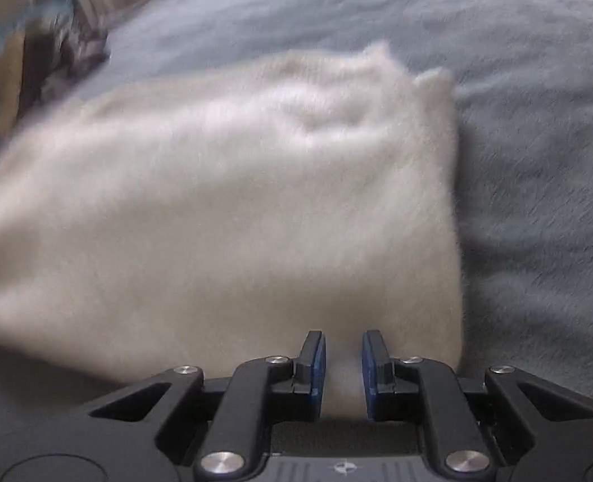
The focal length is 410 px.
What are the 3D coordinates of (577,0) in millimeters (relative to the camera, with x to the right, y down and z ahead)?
(376, -338, 413)

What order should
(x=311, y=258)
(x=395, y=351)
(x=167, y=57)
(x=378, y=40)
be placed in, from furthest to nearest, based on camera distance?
(x=167, y=57), (x=378, y=40), (x=311, y=258), (x=395, y=351)

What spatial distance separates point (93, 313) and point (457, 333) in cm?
19.6

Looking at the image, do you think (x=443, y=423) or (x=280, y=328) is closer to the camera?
(x=443, y=423)

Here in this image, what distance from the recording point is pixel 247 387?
0.084 metres

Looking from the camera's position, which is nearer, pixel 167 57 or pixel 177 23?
pixel 167 57

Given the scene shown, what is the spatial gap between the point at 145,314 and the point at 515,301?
185mm

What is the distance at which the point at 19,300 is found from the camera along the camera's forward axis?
0.813ft

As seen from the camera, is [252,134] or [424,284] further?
[252,134]

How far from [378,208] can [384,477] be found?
154 mm

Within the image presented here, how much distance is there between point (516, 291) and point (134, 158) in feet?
0.841

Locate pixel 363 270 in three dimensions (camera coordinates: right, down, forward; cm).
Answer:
(2.8, 1.3, 17.8)

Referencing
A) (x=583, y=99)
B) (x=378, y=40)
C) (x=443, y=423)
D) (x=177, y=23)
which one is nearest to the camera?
(x=443, y=423)

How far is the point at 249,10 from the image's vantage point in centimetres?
59.6

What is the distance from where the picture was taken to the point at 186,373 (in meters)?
0.090

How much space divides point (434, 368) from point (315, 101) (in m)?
0.233

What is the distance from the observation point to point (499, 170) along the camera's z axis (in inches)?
9.14

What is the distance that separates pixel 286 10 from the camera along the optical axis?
1.808 feet

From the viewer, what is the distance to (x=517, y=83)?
0.289 metres

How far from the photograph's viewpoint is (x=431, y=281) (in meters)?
0.168

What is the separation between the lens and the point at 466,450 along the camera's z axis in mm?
58

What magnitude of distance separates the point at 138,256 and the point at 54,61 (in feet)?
2.187

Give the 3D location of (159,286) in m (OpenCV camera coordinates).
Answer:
(-0.074, 0.024, 0.218)
